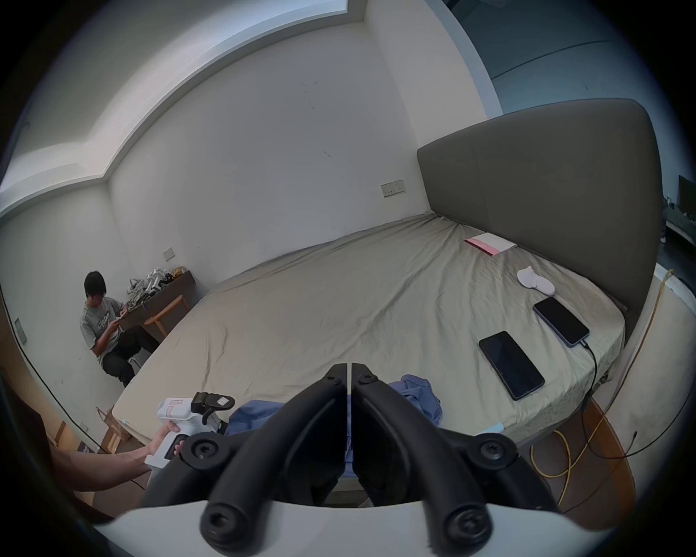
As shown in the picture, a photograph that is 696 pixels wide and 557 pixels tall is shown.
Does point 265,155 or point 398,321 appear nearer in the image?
point 398,321

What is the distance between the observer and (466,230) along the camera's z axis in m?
0.945

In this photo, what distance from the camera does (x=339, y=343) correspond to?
1.761 ft

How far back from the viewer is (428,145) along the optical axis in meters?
1.052

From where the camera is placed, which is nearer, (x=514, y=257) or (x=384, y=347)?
(x=384, y=347)

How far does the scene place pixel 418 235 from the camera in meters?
1.089

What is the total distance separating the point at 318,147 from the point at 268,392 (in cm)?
150.8

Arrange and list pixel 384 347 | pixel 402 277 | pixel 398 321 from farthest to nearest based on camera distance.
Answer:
pixel 402 277 → pixel 398 321 → pixel 384 347

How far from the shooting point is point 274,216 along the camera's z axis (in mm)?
1497

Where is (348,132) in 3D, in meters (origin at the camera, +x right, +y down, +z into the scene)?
(0.002, -1.059, 1.253)

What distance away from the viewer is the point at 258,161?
131.2 centimetres

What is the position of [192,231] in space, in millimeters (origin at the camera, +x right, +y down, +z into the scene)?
(-1424, -433, 1499)

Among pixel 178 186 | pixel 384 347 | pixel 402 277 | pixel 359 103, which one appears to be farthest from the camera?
pixel 178 186

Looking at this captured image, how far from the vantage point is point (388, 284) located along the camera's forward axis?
28.71 inches

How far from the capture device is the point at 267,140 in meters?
1.247

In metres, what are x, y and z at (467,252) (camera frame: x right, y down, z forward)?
(0.483, -0.108, 0.741)

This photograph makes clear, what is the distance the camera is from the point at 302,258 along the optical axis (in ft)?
4.530

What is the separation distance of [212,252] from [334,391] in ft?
6.438

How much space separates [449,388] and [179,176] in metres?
2.247

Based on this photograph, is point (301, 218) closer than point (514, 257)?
No

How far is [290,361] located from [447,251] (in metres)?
0.728

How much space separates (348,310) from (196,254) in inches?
68.12

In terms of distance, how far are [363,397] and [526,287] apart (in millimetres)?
623
